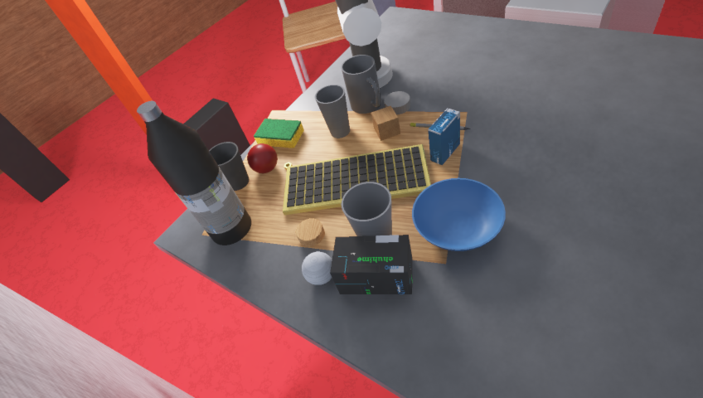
In this picture, how far from the camera is the cup at (x=367, y=207)? In inches, please. A rough figure will do. Reply in plain English.
The camera sees the cup at (x=367, y=207) at a depth of 30 inches.

Which is nearer in depth, the surface at (x=27, y=395) or the box at (x=444, y=136)? Reply in plain English.
From the camera's viewpoint, the closer of the surface at (x=27, y=395) and the box at (x=444, y=136) is the surface at (x=27, y=395).

Order the ball at (x=317, y=268) and the surface at (x=249, y=119) by distance to the camera: which is closest? Reply in plain English.
Looking at the ball at (x=317, y=268) and the surface at (x=249, y=119), what sits nearer the lens is the ball at (x=317, y=268).

distance the box at (x=444, y=136) and the surface at (x=658, y=86)
In inches, please. A rough figure will do. Reply in plain English.
The straight-line distance between the box at (x=444, y=136) and the surface at (x=658, y=86) is 19 inches.

Pick the nearer of the surface at (x=658, y=86) and the surface at (x=536, y=254). Reply in plain English.
Measured from the camera, the closer of the surface at (x=658, y=86) and the surface at (x=536, y=254) is the surface at (x=536, y=254).

The surface at (x=337, y=87) is how far from the camera? In inches, please. A rough figure will do. Reply in plain English.
The surface at (x=337, y=87) is at a depth of 37 inches.

Along the viewing direction, how far away is the surface at (x=686, y=359)? In inches, please. A rough figure will do. Reply in plain English.
The surface at (x=686, y=359) sits 22 inches from the camera.

